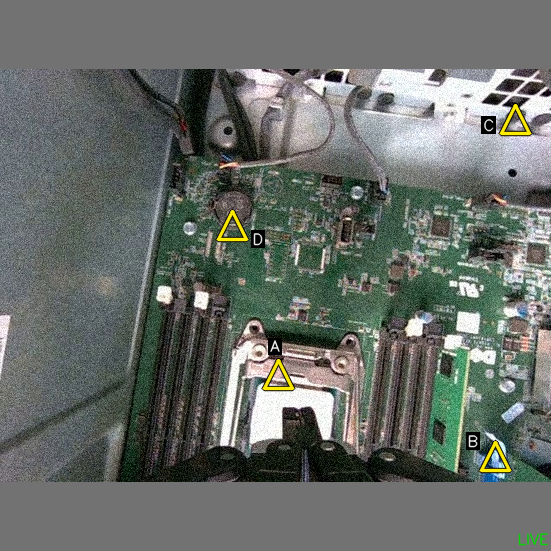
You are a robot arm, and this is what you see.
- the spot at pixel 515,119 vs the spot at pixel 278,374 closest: spot at pixel 278,374
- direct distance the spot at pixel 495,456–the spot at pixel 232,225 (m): 0.190
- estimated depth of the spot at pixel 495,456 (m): 0.178
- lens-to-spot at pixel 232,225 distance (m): 0.197
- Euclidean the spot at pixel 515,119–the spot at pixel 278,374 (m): 0.221
